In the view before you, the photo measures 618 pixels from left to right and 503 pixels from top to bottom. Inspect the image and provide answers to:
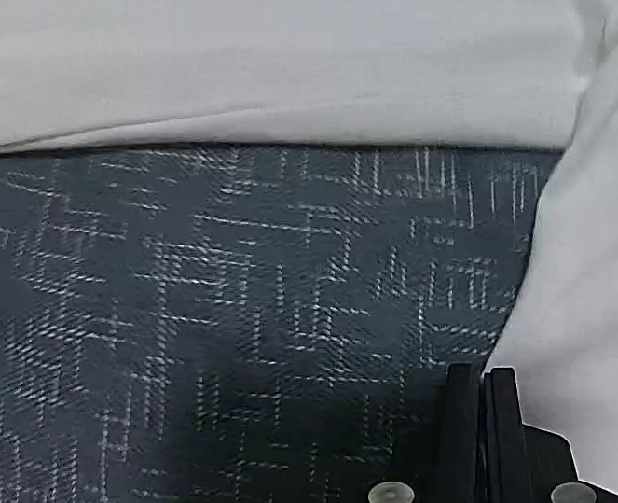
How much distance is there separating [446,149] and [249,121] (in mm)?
50

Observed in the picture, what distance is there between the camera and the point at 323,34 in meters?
0.143

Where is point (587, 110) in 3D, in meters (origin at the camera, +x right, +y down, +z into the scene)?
(0.070, -0.037, 0.131)

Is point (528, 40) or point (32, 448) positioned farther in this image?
point (528, 40)

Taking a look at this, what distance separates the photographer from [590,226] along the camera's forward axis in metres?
0.126

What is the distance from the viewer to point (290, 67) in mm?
139

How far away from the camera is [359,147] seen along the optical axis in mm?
141

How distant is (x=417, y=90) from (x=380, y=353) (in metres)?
0.064

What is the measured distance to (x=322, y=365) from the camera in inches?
4.86

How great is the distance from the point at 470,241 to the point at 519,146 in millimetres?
30

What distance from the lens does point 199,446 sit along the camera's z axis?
0.383 ft

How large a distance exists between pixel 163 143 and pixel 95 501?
0.275 feet

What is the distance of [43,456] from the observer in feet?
0.373

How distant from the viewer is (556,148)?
0.453 ft

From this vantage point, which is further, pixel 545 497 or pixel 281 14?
pixel 281 14

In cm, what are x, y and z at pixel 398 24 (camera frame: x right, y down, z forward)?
(2.2, -6.0, 14.4)

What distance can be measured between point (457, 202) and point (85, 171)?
3.70 inches

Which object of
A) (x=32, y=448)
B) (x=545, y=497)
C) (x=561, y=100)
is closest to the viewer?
(x=545, y=497)

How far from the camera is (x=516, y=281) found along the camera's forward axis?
0.130m

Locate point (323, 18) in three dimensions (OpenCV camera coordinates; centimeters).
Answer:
(0.2, -6.1, 14.5)

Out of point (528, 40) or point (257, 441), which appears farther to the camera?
point (528, 40)

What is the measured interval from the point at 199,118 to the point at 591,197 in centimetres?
9.7

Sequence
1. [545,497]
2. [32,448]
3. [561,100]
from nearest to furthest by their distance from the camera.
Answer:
1. [545,497]
2. [32,448]
3. [561,100]
